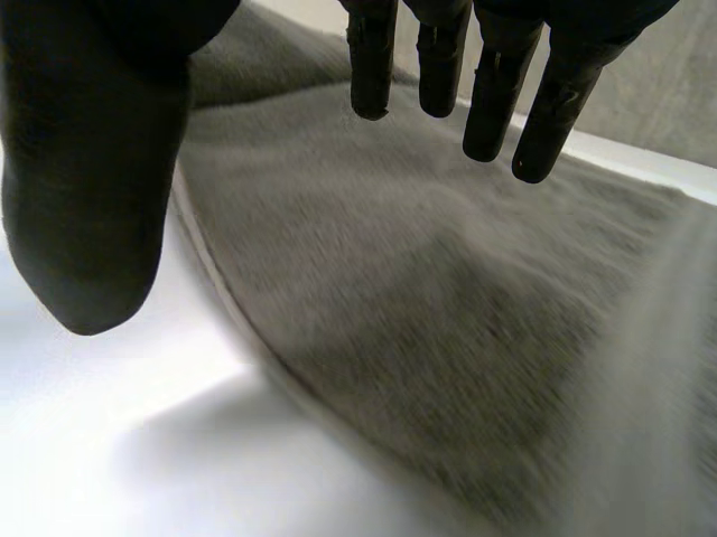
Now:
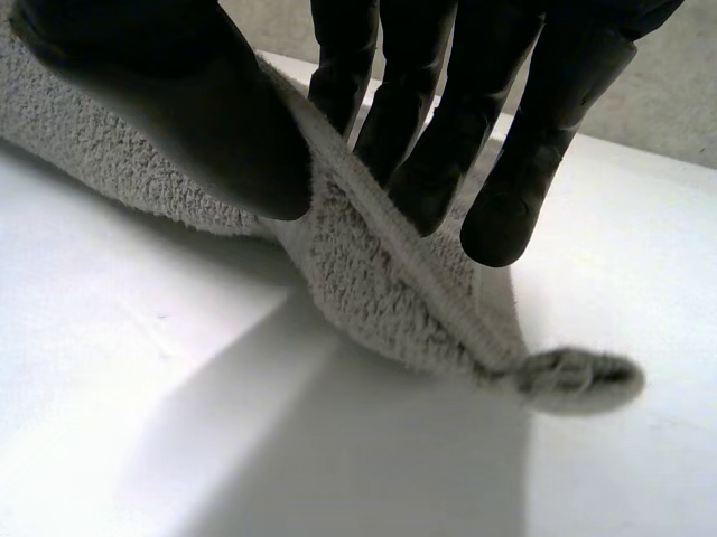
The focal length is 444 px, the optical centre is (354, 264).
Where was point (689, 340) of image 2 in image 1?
out of view
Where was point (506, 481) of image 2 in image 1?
out of view
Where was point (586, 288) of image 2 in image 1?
out of view
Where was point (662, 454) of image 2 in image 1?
out of view
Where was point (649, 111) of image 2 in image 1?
out of view
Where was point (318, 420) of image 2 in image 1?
out of view
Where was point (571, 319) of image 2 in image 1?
out of view
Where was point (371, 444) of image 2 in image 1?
out of view
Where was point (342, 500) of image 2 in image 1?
out of view
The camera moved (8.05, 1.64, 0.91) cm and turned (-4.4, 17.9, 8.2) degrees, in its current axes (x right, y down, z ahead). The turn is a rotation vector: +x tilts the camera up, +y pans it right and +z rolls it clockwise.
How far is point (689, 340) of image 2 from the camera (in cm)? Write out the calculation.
In image 1: out of view, so can't triangulate
Estimated depth ≈ 19.5 cm
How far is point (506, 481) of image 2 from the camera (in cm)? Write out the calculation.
In image 1: out of view, so can't triangulate
Estimated depth ≈ 12.0 cm
